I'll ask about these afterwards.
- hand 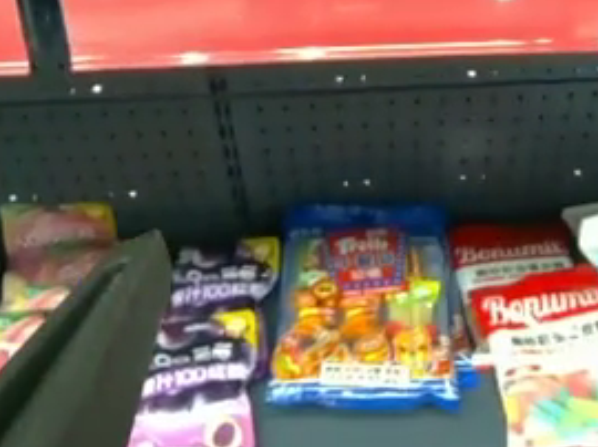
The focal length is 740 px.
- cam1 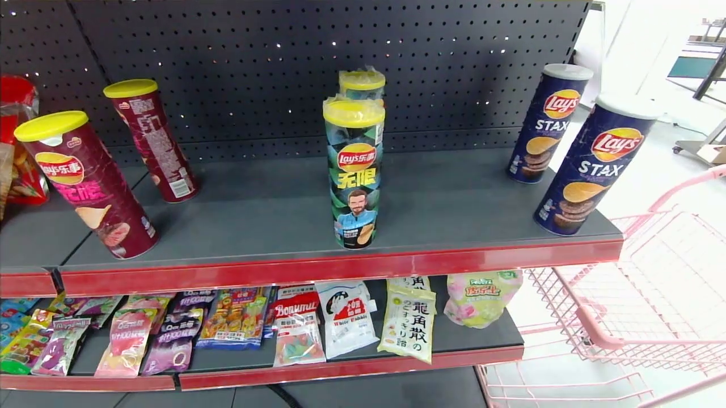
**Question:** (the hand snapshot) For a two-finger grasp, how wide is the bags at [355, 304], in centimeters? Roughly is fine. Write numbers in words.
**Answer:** sixteen centimetres

